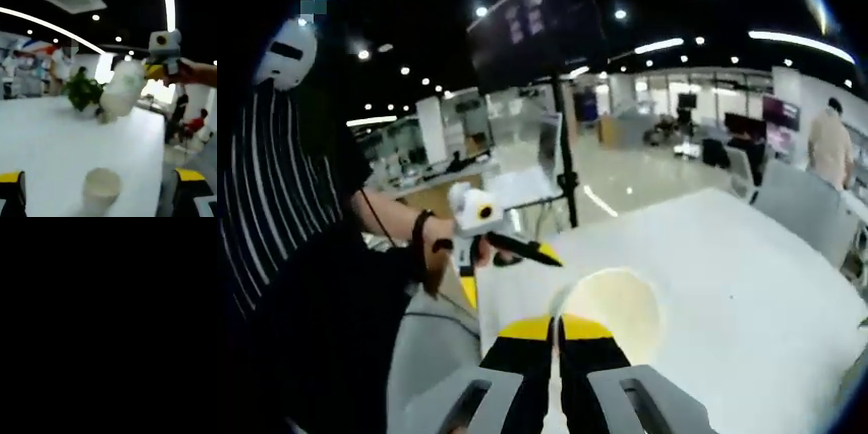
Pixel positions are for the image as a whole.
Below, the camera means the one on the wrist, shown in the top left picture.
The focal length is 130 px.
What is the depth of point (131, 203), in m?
0.28
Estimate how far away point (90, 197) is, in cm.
19.1
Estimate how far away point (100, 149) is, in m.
0.54
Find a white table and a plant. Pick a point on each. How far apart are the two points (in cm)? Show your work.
White table: pixel (9, 144), depth ≈ 40.1 cm
Plant: pixel (83, 92), depth ≈ 78.8 cm
Offset in the image plane ≈ 35.6 cm
Depth offset = 78.8 − 40.1 = 38.7 cm
Total distance = √(offset in the image plane² + depth offset²) = √(35.6² + 38.7²) = 52.6 cm
